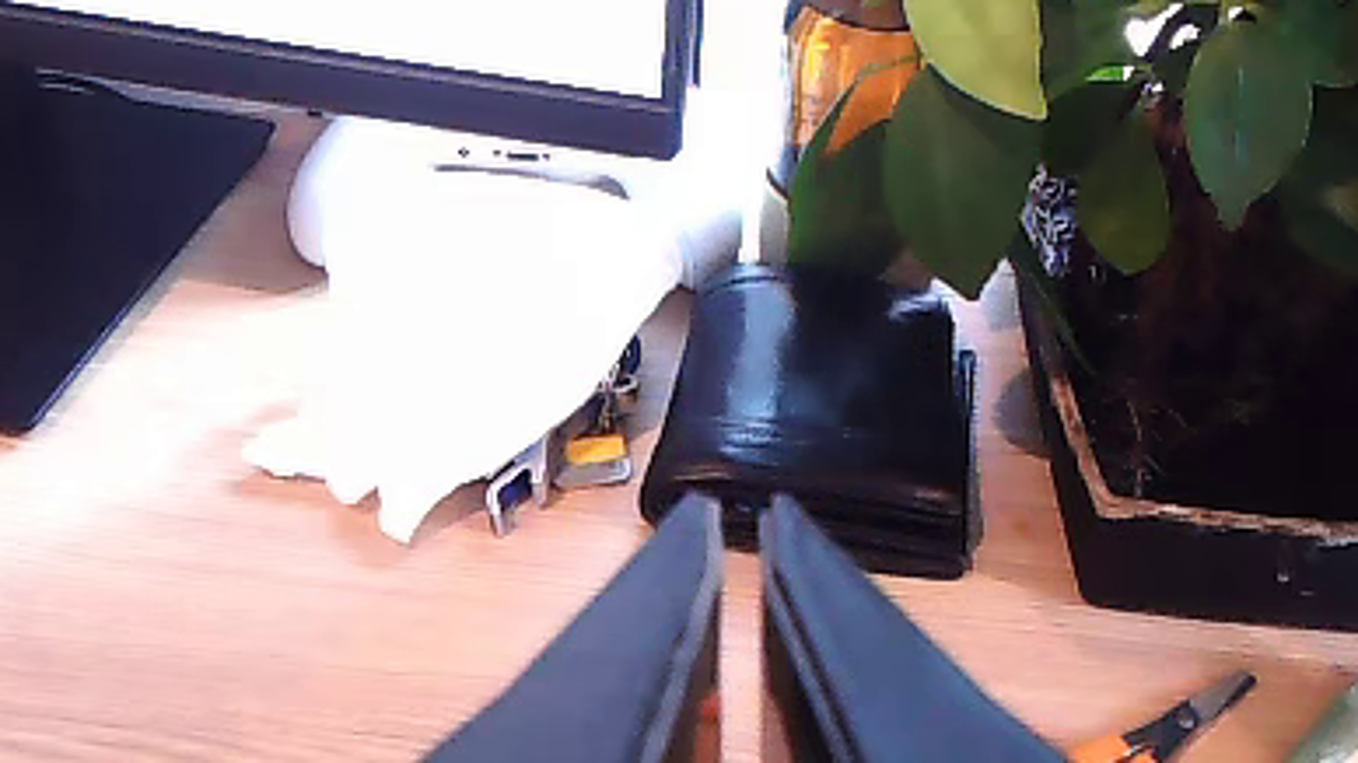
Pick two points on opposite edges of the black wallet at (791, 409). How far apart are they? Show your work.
Actual span ≈ 8.9 cm
Opposite edges: (678, 389), (970, 442)
Span in pixels = √((970 − 678)² + (442 − 389)²) = 297 px
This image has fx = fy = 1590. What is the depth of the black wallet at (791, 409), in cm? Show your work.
Distance = focal length × actual span / span in pixels = 1590 × 8.9 / 297 = 47.6 cm
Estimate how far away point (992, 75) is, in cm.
38.3
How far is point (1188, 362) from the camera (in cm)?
49.4
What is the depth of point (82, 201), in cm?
57.9
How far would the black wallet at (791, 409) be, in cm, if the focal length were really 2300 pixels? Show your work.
Distance = focal length × actual span / span in pixels = 2300 × 8.9 / 297 = 68.9 cm
